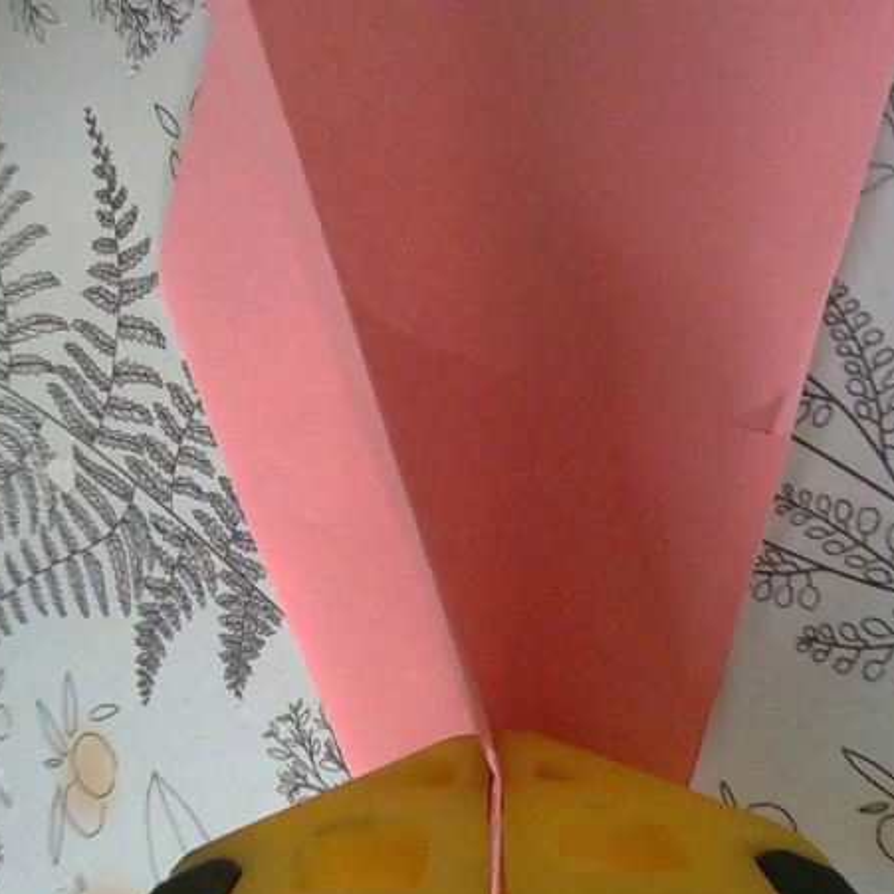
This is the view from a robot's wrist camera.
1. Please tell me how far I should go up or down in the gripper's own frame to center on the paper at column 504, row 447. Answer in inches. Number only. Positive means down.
-1.4
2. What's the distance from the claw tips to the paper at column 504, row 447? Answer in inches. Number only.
1.5
